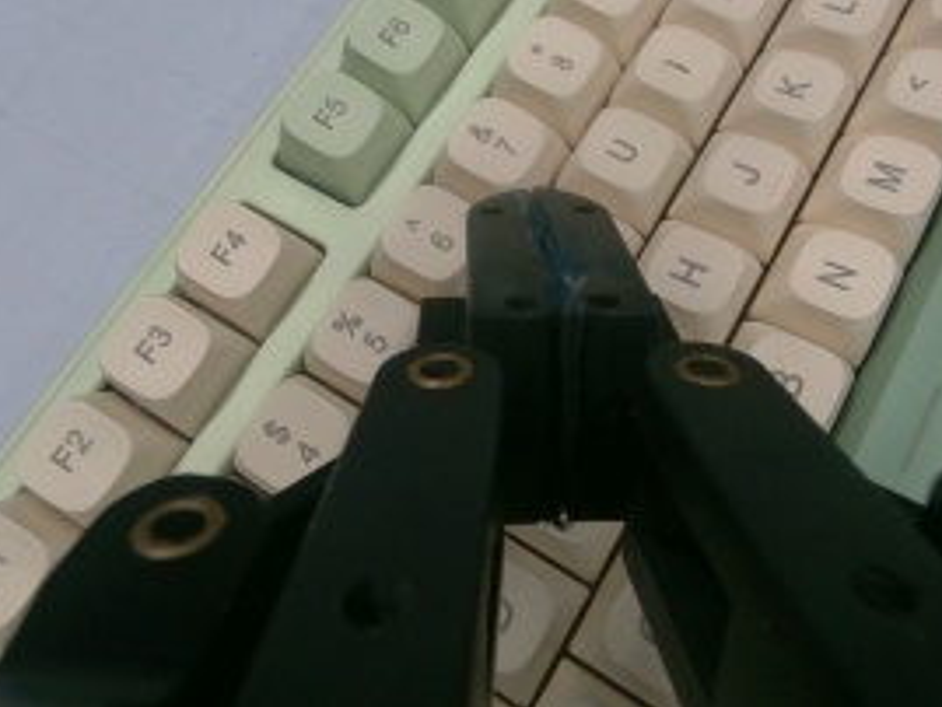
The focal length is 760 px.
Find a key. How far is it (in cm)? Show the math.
Pixel: (702, 260)
Edges: (647, 256), (742, 308)
Apparent size = sqrt((742 - 647)^2 + (308 - 256)^2) = 108 px
True size ≈ 1.6 cm
Distance = focal length * true size / apparent size = 760 * 1.6 / 108 = 11.3 cm
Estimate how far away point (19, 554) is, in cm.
10.8
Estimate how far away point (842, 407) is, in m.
0.110
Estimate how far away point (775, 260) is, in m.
0.120
